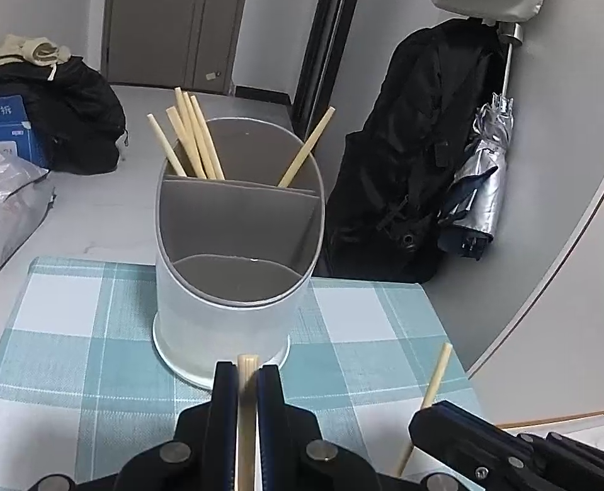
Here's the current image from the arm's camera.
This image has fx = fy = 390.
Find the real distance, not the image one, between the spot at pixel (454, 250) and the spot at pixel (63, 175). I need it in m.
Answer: approximately 1.296 meters
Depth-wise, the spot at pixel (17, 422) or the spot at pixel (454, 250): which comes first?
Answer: the spot at pixel (17, 422)
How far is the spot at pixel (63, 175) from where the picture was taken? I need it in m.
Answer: approximately 1.201 meters
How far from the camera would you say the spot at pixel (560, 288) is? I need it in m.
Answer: approximately 0.403 meters
